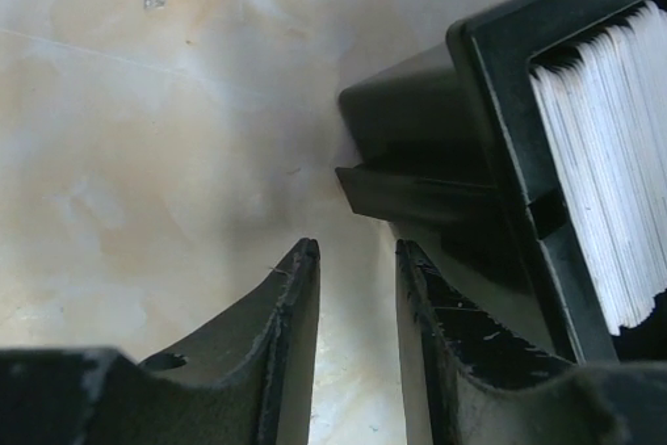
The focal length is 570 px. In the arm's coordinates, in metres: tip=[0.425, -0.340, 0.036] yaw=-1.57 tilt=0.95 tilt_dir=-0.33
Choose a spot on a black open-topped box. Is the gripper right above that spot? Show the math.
Black open-topped box: at (452, 175)
Going straight down, the gripper lands at: (333, 248)
Error right in the image: about 0.002 m
Error up in the image: about 0.020 m
Image right, in the arm's axes = (cos(yaw), sin(yaw)) = (cos(-1.57), sin(-1.57)) = (0.001, -1.000)
Image up, in the arm's axes = (-sin(yaw), cos(yaw)) = (1.000, 0.001)
Move = error right * image right + error up * image up = 0.002 * (0.001, -1.000) + 0.020 * (1.000, 0.001) = (0.020, -0.002) m
Target = tip + move = (0.425, -0.340) + (0.020, -0.002) = (0.445, -0.342) m
Distance to move = sqrt(0.020^2 + (-0.002)^2) = 0.02010 m
Lined up (within 0.02 m)? 0.02010 >= 0.02, so no
